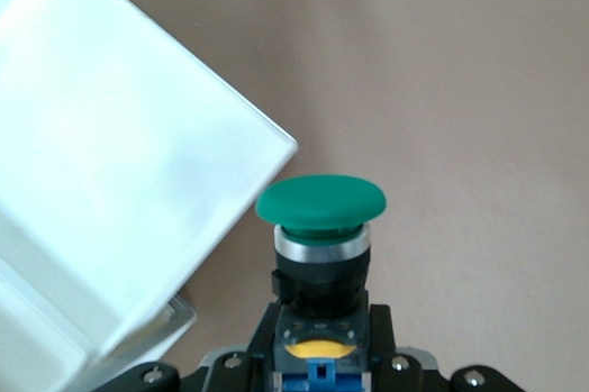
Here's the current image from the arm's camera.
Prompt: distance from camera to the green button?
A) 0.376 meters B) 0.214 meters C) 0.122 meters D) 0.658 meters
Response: C) 0.122 meters

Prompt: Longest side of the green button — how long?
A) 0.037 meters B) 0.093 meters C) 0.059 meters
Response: A) 0.037 meters

